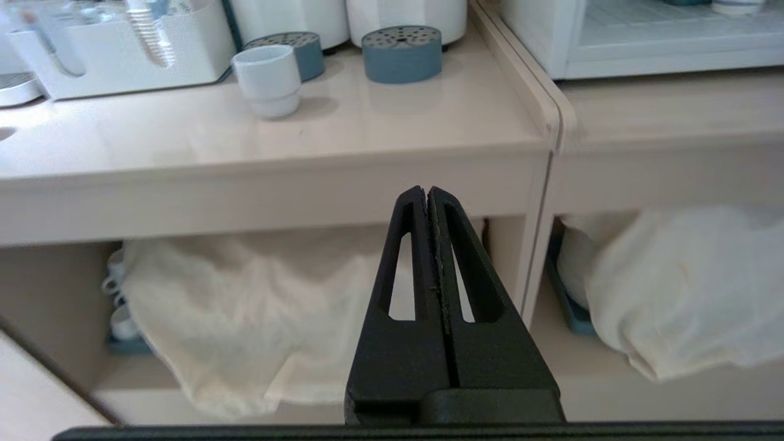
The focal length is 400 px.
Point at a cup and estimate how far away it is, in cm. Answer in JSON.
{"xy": [265, 65], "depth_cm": 46.2}
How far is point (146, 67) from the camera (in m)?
0.614
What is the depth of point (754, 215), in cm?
60.7
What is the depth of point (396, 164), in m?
0.431
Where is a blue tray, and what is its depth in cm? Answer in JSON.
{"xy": [576, 314], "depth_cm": 78.2}
